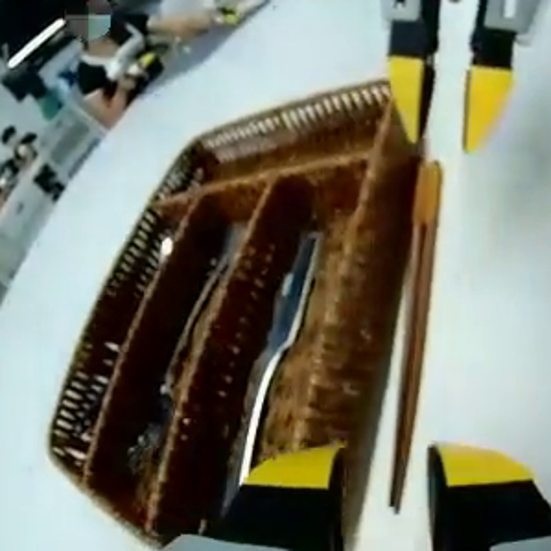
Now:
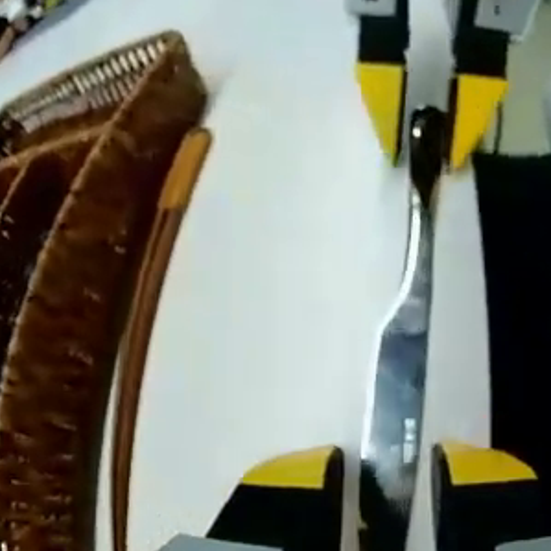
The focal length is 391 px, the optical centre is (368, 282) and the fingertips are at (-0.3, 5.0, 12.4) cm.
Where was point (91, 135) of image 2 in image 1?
[353, 159]
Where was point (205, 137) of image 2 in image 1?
[438, 168]
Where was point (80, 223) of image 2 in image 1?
[364, 234]
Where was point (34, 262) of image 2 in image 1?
[294, 270]
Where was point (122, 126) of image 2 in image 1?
[382, 155]
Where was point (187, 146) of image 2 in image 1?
[424, 175]
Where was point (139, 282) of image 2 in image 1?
[407, 289]
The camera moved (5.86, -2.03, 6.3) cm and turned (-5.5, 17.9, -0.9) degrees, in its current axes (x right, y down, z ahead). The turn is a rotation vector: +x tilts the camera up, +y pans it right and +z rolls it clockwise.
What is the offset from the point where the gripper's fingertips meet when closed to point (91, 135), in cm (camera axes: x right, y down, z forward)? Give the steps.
Match in image 1: (353, 159)
Lens distortion: too large to triangulate
Estimated depth ~ 15.1 cm
Right of the camera ~ -14.1 cm
Down from the camera ~ -7.5 cm
From the fingertips = (right, down, depth) - fingertips = (-14.1, -7.5, 15.1) - (-0.3, 5.0, 12.4) = (-13.8, -12.5, 2.7) cm
Is that point where the fingertips would close? no
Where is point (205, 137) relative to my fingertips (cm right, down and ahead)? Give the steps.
Match in image 1: (438, 168)
Lens distortion: too large to triangulate
Estimated depth ~ 19.7 cm
Right of the camera ~ -9.3 cm
Down from the camera ~ -8.3 cm
From the fingertips = (right, down, depth) - fingertips = (-9.3, -8.3, 19.7) - (-0.3, 5.0, 12.4) = (-9.0, -13.3, 7.3) cm
Is that point where the fingertips would close? no
